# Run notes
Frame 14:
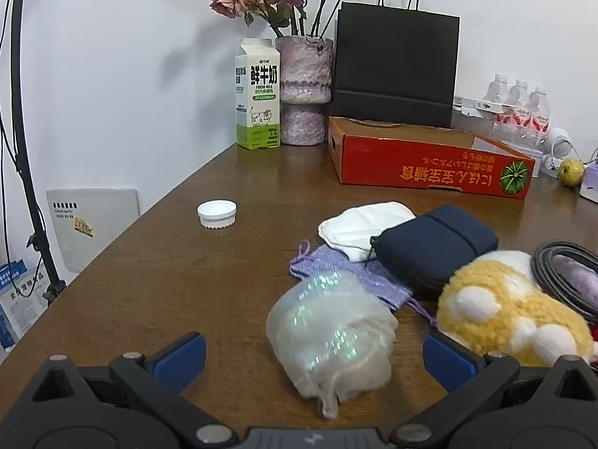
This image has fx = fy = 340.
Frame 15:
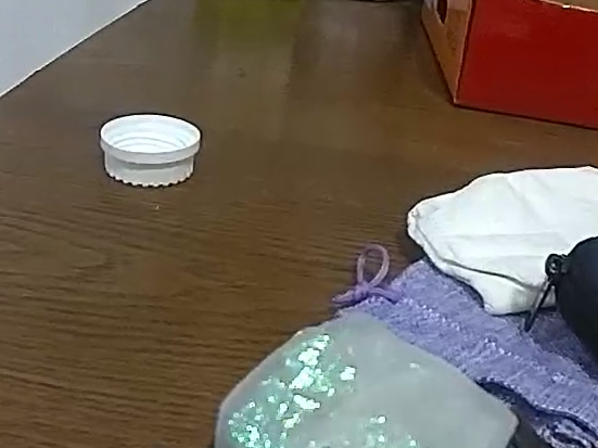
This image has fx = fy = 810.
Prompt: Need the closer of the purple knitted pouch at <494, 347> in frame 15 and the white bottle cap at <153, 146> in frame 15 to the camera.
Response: purple knitted pouch

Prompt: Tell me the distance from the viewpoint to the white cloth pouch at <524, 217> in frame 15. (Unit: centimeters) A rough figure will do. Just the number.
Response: 30

